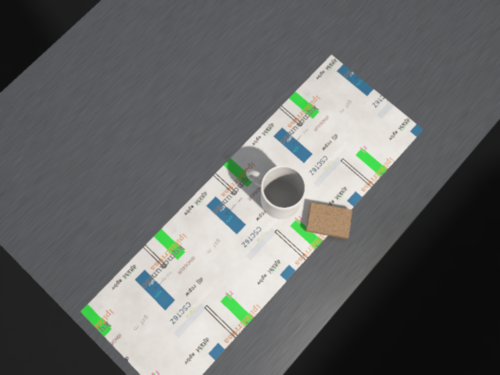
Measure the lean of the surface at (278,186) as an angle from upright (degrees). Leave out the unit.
89
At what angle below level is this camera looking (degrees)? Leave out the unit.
77
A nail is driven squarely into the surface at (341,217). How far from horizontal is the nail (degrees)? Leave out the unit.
90
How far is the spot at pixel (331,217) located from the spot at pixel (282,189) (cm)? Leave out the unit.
10.6
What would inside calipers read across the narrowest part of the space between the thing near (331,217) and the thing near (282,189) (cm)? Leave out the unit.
1.7
